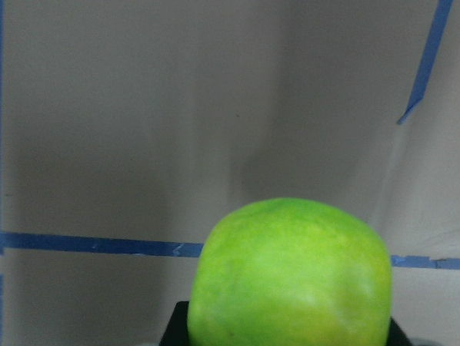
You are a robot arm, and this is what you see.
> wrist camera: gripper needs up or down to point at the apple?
Up.
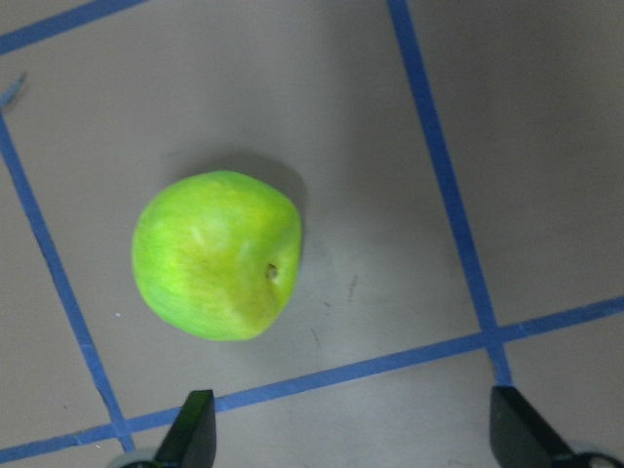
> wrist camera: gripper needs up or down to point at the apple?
Up.
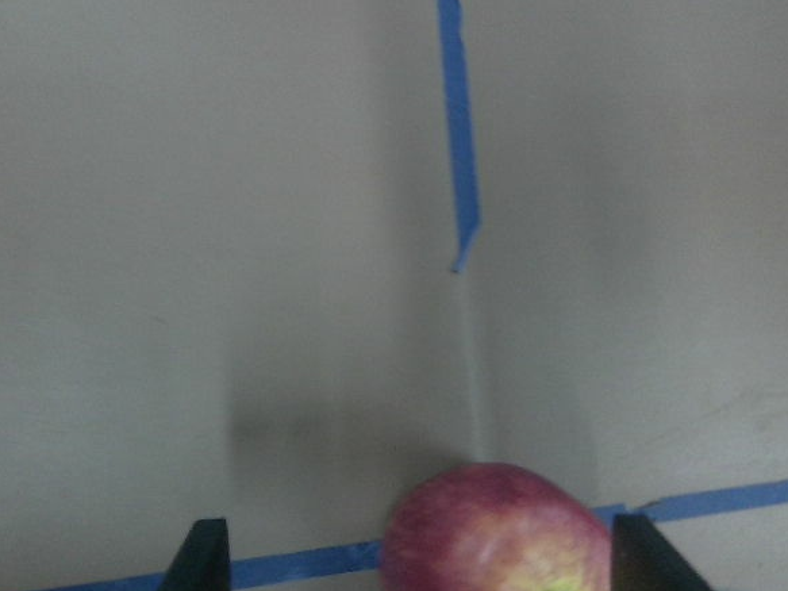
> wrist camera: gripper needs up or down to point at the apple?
Down.
